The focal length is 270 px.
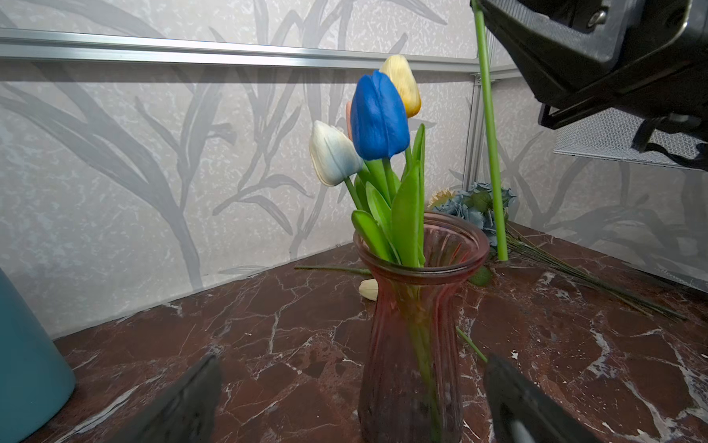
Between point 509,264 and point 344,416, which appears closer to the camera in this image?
point 344,416

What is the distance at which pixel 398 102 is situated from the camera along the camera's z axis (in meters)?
0.135

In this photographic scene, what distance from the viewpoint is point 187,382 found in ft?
0.260

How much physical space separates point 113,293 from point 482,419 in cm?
60.8

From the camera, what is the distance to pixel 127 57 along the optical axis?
37.1cm

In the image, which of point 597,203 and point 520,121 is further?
point 520,121

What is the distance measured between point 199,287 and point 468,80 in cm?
85.8

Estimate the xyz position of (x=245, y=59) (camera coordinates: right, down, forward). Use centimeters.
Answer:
(-18.4, -25.8, 44.8)

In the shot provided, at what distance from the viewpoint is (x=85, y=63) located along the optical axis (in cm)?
37.6

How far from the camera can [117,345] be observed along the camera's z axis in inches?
15.88

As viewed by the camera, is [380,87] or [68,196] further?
[68,196]

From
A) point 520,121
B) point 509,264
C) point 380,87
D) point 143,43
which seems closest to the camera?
point 380,87

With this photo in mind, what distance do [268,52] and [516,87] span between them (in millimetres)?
648

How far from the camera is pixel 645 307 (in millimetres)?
441

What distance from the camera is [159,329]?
429 mm

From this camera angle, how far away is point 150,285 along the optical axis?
1.652ft

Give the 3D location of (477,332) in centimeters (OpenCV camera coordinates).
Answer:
(18.5, 15.6, 40.5)

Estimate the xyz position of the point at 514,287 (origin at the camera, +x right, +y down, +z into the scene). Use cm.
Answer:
(29.7, 11.3, 49.7)

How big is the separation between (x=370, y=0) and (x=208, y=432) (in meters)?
0.707

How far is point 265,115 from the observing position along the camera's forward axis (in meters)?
0.526

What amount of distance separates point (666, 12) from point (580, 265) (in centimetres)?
56.8

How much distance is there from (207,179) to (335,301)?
324mm

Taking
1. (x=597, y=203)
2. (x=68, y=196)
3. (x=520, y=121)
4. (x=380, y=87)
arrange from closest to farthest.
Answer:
(x=380, y=87) < (x=68, y=196) < (x=597, y=203) < (x=520, y=121)
